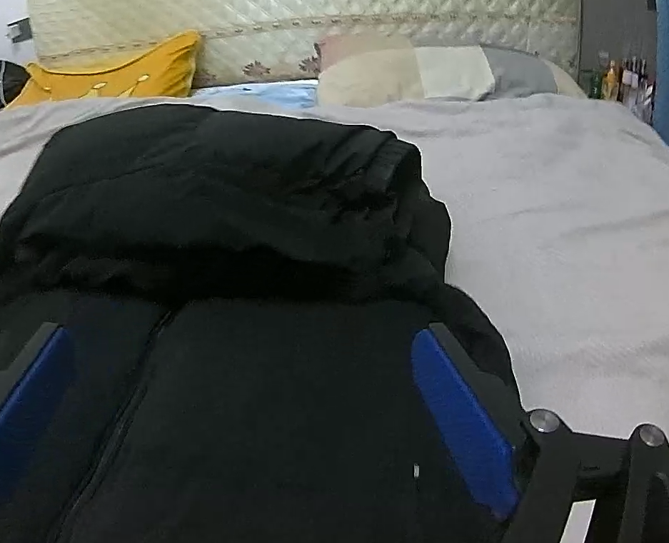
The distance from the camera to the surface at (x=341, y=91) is 0.879 meters.
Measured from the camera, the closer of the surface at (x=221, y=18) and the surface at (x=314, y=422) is the surface at (x=314, y=422).
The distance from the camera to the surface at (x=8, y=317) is 0.331 meters.
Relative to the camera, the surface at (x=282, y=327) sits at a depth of 0.329 meters.
